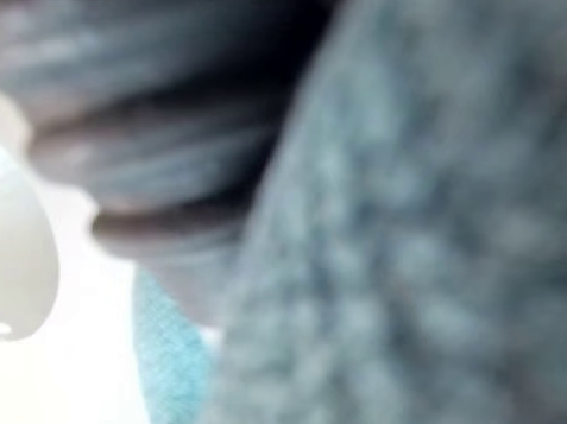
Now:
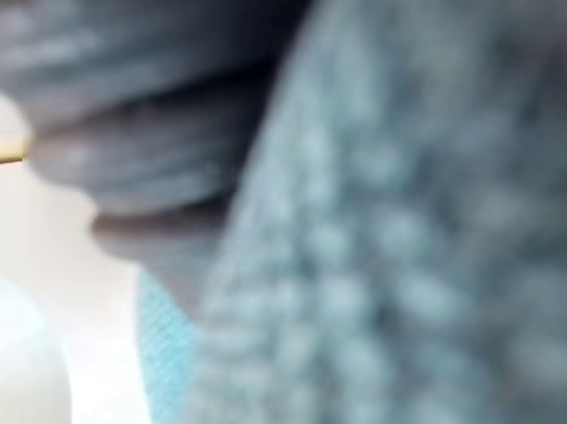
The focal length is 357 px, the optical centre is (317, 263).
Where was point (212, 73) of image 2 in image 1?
on the gripper
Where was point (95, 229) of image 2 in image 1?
on the gripper
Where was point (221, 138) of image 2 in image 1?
on the gripper
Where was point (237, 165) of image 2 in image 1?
on the gripper
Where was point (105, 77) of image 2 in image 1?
on the gripper
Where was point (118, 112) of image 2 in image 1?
on the gripper
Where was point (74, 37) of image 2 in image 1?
on the gripper
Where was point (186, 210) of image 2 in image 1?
on the gripper
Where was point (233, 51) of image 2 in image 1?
on the gripper
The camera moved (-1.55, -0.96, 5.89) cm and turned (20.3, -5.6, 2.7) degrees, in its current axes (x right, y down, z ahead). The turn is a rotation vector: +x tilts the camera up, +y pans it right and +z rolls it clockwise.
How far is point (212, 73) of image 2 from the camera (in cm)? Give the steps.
In image 1: it moves with the camera, so can't triangulate
Depth by eye ≈ 5.1 cm
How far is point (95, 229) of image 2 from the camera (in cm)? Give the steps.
In image 1: it moves with the camera, so can't triangulate
Depth by eye ≈ 6.5 cm
